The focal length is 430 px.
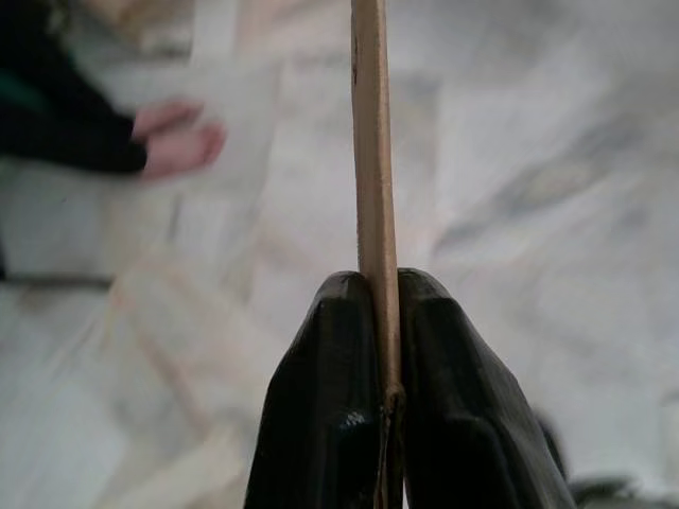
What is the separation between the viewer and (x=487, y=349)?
0.065 metres

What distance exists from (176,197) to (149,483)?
1.817 ft

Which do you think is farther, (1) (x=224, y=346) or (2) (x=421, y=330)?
(1) (x=224, y=346)

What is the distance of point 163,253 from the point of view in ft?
2.861

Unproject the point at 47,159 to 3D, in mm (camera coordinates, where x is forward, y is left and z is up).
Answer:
(778, 533, 170)

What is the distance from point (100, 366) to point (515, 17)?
3.514 feet

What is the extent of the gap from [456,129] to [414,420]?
81.1 cm

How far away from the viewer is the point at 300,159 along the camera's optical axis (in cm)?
84.2

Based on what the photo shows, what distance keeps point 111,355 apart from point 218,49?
2.264ft

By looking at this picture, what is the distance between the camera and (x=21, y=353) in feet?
3.026

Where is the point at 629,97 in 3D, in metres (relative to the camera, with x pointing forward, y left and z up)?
(0.802, -0.537, 0.293)

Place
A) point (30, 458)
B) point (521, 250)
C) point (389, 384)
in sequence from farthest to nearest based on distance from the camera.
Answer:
point (30, 458) > point (521, 250) > point (389, 384)

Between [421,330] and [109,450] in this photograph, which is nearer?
[421,330]

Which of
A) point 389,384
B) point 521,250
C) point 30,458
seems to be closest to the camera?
point 389,384

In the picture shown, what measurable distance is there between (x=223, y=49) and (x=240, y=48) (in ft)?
0.138

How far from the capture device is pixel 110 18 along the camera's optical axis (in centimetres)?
92.8

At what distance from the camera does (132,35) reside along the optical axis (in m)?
0.990

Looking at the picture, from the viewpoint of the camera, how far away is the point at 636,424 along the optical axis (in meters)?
0.597

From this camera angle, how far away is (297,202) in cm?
82.4

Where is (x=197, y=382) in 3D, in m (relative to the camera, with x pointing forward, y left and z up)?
(0.810, 0.271, -0.242)

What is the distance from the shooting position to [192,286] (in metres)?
0.841

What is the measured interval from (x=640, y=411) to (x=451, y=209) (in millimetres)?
407

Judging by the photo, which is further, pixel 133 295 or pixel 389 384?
pixel 133 295
